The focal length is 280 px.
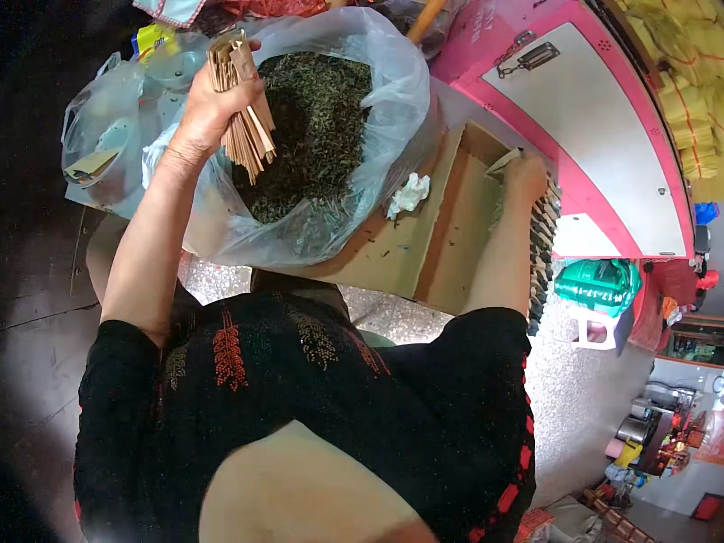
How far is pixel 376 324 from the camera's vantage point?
3.406 ft

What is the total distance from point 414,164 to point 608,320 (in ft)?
5.648

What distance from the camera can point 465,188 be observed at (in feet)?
1.613

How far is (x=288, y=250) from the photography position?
0.350 m

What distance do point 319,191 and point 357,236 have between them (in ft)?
0.351

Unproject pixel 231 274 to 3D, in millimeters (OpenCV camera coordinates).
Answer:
(-450, 10, 878)

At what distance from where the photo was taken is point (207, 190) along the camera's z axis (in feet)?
1.029

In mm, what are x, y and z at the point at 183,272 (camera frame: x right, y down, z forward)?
(-615, 7, 807)

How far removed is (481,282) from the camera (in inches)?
13.10

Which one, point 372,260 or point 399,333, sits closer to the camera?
point 372,260

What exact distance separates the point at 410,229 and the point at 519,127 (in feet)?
1.351

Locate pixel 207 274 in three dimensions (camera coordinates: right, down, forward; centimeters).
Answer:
(-53.6, 1.0, 85.1)

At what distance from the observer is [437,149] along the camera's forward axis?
0.447 metres

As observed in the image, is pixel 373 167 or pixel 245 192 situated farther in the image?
pixel 373 167

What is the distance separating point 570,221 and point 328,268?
0.991m

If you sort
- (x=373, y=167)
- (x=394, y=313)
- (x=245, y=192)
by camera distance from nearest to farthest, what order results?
(x=245, y=192)
(x=373, y=167)
(x=394, y=313)

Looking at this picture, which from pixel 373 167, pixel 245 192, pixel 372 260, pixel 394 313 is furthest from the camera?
pixel 394 313

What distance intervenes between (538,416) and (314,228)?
1.939 meters

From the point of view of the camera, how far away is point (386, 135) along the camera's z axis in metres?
0.344

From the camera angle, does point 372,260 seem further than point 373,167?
Yes

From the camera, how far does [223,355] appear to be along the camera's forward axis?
20.3cm

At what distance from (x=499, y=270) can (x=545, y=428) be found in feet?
6.461

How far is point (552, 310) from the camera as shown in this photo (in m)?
1.370
